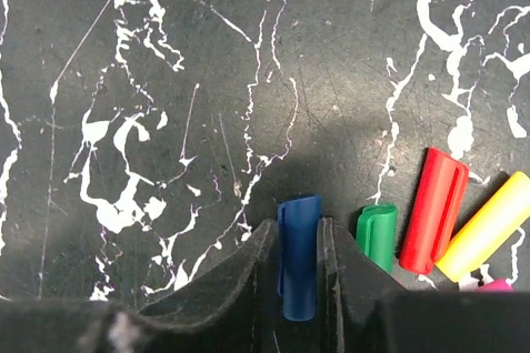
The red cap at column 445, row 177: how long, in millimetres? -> 39mm.
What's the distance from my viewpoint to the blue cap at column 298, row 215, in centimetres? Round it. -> 15cm.
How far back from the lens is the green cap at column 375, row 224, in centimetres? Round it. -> 14cm.
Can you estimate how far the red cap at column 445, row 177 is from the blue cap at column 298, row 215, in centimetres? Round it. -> 5cm.
